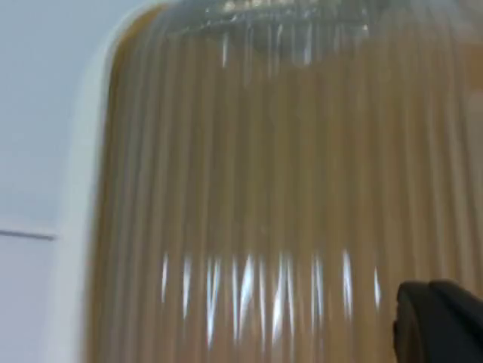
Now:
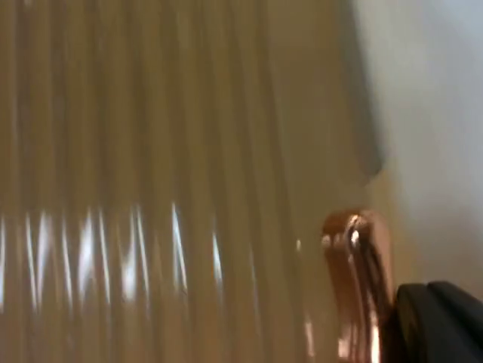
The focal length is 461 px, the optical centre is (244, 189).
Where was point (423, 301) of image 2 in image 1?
on the gripper
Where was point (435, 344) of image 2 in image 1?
on the gripper
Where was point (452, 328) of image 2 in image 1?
on the gripper
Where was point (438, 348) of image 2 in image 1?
on the gripper
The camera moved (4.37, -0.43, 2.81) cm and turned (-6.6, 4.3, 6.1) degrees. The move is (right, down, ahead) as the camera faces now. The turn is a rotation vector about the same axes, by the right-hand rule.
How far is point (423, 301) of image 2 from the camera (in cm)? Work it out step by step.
In image 1: it moves with the camera, so can't triangulate
Depth by eye ≈ 10.5 cm
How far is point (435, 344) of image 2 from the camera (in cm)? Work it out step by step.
In image 1: it moves with the camera, so can't triangulate
Depth by eye ≈ 8.7 cm
